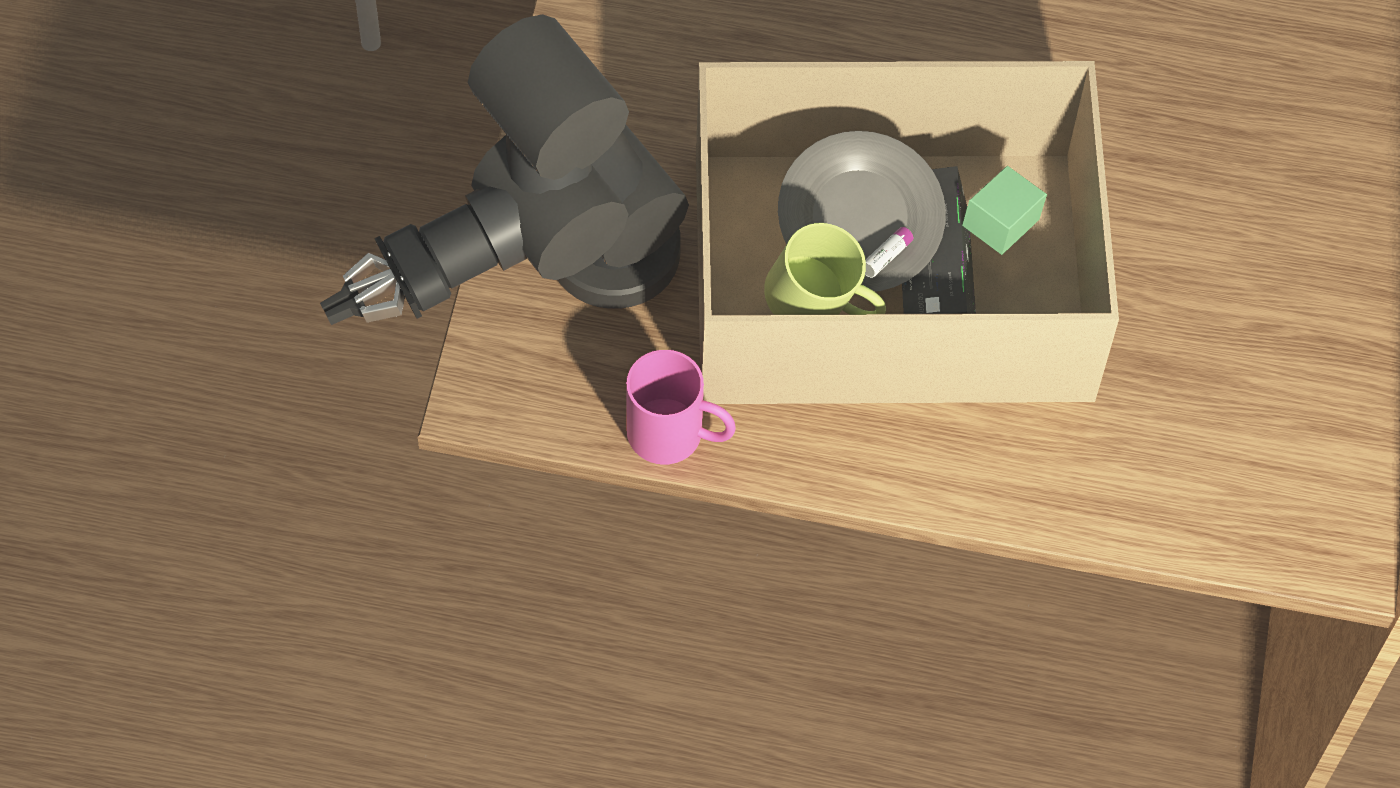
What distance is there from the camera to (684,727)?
383.3 cm

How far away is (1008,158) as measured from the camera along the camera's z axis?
3.200 meters

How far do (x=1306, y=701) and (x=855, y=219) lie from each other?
0.860 m

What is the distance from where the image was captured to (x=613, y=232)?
288.2cm

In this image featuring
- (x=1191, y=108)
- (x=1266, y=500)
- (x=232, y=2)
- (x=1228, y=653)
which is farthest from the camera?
(x=232, y=2)

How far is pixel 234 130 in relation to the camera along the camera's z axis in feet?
13.914

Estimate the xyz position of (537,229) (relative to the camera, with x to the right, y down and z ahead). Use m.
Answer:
(-0.152, -0.154, 2.823)

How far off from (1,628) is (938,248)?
1484 mm

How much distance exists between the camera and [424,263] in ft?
9.314

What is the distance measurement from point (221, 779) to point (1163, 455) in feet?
4.486

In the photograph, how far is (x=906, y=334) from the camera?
9.637 ft

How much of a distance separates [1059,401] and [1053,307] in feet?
0.357

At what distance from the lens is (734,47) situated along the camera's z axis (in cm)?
326.3

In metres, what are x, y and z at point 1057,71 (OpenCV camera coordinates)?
(0.362, -0.327, 3.063)

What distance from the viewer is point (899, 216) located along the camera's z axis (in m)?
3.046

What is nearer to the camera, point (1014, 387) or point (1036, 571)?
point (1014, 387)

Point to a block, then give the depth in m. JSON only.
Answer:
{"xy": [1004, 209], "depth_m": 3.012}

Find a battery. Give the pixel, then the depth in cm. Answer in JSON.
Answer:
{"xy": [888, 251], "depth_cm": 300.3}

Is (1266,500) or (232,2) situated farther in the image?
(232,2)
